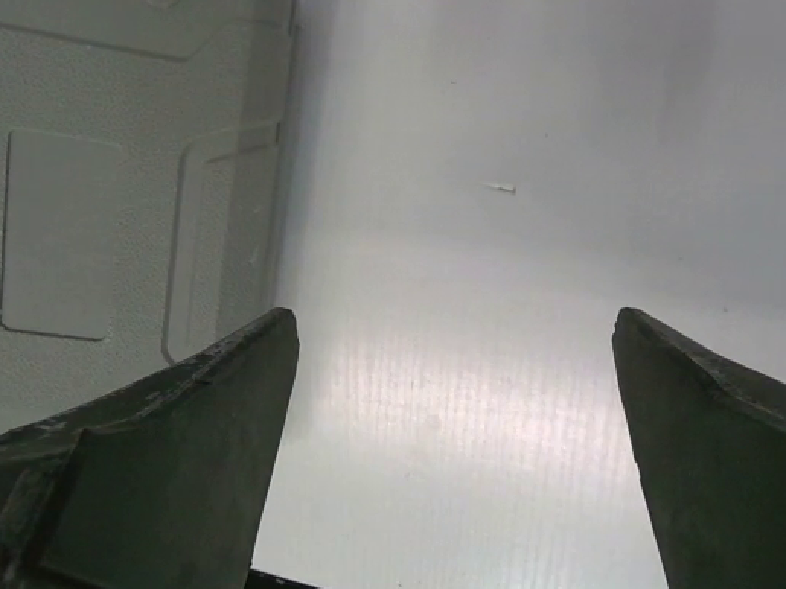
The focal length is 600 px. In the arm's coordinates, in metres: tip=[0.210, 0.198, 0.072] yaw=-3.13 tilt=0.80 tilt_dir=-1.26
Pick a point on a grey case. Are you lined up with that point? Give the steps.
Grey case: pixel (130, 44)
Going straight down, the gripper lands at: (511, 275)
Offset right in the picture ≈ -0.130 m
Offset up in the picture ≈ 0.082 m
Picture right, in the arm's axes = (cos(yaw), sin(yaw)) = (cos(-3.13), sin(-3.13)) = (-1.000, -0.012)
Picture up, in the arm's axes = (-sin(yaw), cos(yaw)) = (0.012, -1.000)
Move = offset right × picture right + offset up × picture up = -0.130 × (-1.000, -0.012) + 0.082 × (0.012, -1.000) = (0.131, -0.080) m
New position = tip + move = (0.210, 0.198) + (0.131, -0.080) = (0.341, 0.118) m
Length of the move = √(0.131² + (-0.080)²) = 0.153 m
Lined up (within 0.02 m)? 0.153 ≥ 0.02, so no
